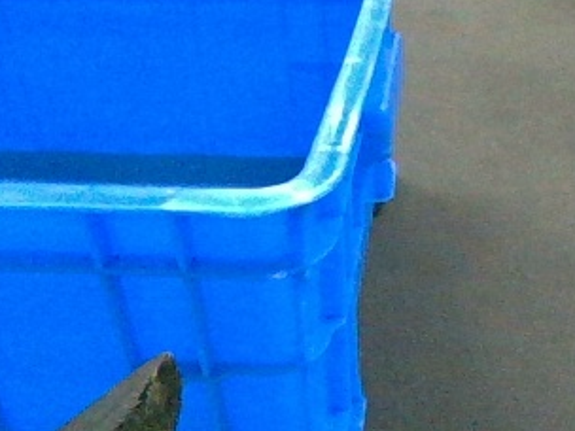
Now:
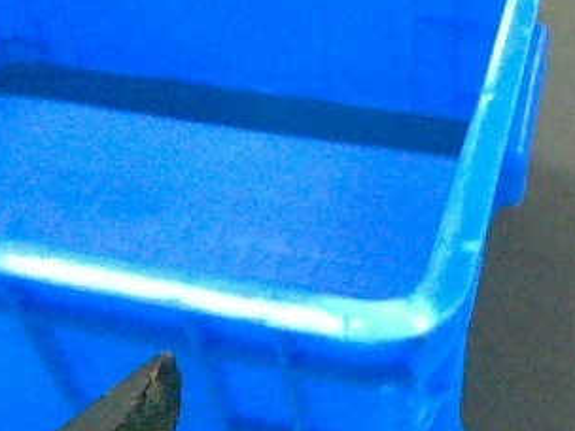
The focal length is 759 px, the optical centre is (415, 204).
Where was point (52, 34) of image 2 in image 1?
out of view
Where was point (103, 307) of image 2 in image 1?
[4, 235]
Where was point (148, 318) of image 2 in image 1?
[50, 240]
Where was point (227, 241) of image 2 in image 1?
hidden
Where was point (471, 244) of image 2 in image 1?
[341, 147]
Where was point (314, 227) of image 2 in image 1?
hidden
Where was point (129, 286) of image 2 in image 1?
[31, 198]
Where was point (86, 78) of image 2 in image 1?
out of view
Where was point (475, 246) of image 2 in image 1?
[345, 148]
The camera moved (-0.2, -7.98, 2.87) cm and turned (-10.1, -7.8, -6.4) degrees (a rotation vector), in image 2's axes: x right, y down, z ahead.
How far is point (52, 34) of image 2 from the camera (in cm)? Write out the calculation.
Same point in image 1: out of view, so can't triangulate
Depth by eye ≈ 56.9 cm
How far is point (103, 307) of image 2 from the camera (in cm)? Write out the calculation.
Same point in image 1: (4, 235)
Lens distortion: small
Without the rotation = (4, 235) rotated by (10.1, 7.8, 6.4) degrees = (131, 64)
Disparity in y = 64 − 307 = -243 px
Pixels from centre = 64 − 204 = -140 px
Depth = (focal length × move down − pixels from centre × move ahead) ÷ disparity = (759 × (-7.98) − (-140) × 2.87) ÷ (-243) = (-6056.82 − (-401.8)) ÷ (-243) = -5655.02 ÷ (-243) = 23.3 cm
